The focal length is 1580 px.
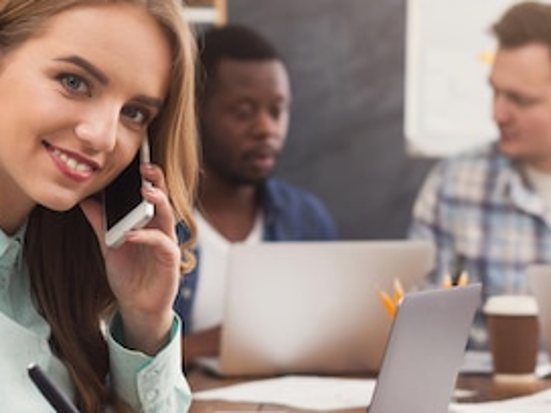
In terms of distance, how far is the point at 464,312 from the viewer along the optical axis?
1297 millimetres

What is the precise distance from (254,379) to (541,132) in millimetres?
1292

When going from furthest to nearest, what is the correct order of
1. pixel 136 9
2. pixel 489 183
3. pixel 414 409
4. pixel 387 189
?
1. pixel 387 189
2. pixel 489 183
3. pixel 136 9
4. pixel 414 409

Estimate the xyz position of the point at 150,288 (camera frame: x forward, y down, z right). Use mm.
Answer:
(1576, 82, -124)

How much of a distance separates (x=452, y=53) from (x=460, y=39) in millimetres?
43

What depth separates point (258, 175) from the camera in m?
3.74

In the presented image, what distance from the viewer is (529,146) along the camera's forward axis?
3.59 m

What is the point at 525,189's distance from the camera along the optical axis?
3653mm

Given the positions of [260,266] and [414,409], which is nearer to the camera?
[414,409]

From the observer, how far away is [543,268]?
91.8 inches

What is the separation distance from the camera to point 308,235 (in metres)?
3.82

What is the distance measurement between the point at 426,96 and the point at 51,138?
2799 mm

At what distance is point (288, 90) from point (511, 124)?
676 mm

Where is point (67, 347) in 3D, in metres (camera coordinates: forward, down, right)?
(1.55, 0.14, -0.20)

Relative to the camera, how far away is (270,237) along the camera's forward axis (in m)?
3.77

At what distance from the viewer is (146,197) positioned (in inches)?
58.3

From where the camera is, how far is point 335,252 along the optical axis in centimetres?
260

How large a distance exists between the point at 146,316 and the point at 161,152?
0.17 m

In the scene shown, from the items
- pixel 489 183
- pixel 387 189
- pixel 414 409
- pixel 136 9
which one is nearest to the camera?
pixel 414 409

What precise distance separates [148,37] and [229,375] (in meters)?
1.19

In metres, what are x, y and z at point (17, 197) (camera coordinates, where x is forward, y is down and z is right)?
(1.51, -0.01, -0.25)

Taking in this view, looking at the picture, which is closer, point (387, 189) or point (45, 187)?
point (45, 187)

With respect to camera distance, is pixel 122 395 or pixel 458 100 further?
pixel 458 100
